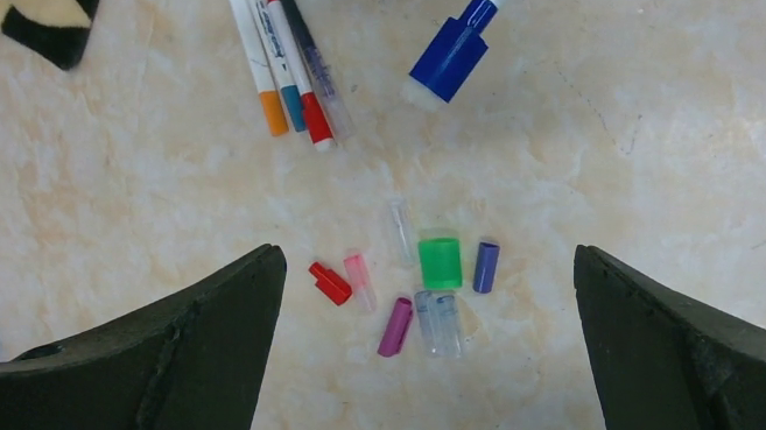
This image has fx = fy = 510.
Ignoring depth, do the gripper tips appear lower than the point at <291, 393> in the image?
No.
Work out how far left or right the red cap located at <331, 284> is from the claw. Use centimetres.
Left: 6.6 cm.
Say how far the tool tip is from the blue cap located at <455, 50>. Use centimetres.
About 6.5 cm.
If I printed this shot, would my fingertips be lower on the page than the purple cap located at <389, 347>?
No.
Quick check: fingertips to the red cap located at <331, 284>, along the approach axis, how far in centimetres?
About 9.4 cm.
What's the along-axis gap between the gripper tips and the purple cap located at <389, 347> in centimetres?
About 5.9 cm.
